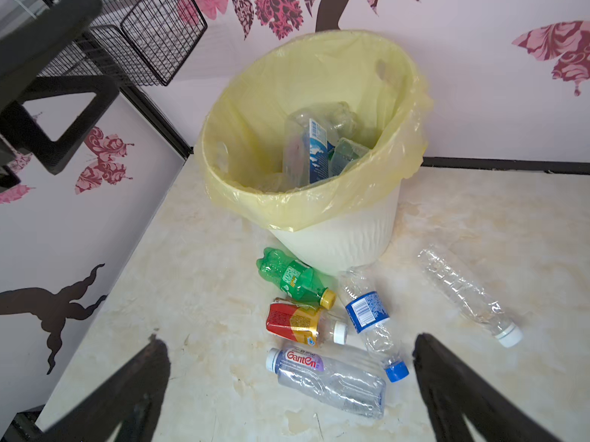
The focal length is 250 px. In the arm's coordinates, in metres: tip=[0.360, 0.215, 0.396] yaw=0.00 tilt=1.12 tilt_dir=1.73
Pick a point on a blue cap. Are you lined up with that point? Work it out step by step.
Blue cap: at (397, 372)
Spot straight below the gripper: (366, 386)
Gap right in the image: about 0.047 m
Gap up in the image: about 0.014 m
Image right, in the arm's axes = (cos(yaw), sin(yaw)) = (cos(0.00), sin(0.00)) = (1.000, 0.000)
Image up, in the arm's axes = (-sin(yaw), cos(yaw)) = (0.000, 1.000)
Move = gap right * image right + gap up * image up = 0.047 * (1.000, 0.000) + 0.014 * (0.000, 1.000) = (0.047, 0.014) m
New position = tip + move = (0.360, 0.215) + (0.047, 0.014) = (0.407, 0.229) m
Distance to move = sqrt(0.047^2 + 0.014^2) = 0.049 m
Lined up (within 0.02 m)? 0.049 >= 0.02, so no
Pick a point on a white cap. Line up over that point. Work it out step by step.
White cap: at (513, 334)
Spot straight below the gripper: (366, 386)
Gap right in the image: about 0.204 m
Gap up in the image: about 0.050 m
Image right, in the arm's axes = (cos(yaw), sin(yaw)) = (cos(0.00), sin(0.00)) = (1.000, 0.000)
Image up, in the arm's axes = (-sin(yaw), cos(yaw)) = (0.000, 1.000)
Move = gap right * image right + gap up * image up = 0.204 * (1.000, 0.000) + 0.050 * (0.000, 1.000) = (0.204, 0.050) m
New position = tip + move = (0.360, 0.215) + (0.204, 0.050) = (0.564, 0.265) m
Distance to move = sqrt(0.204^2 + 0.050^2) = 0.210 m
Lined up already (within 0.02 m)? 0.210 >= 0.02, so no
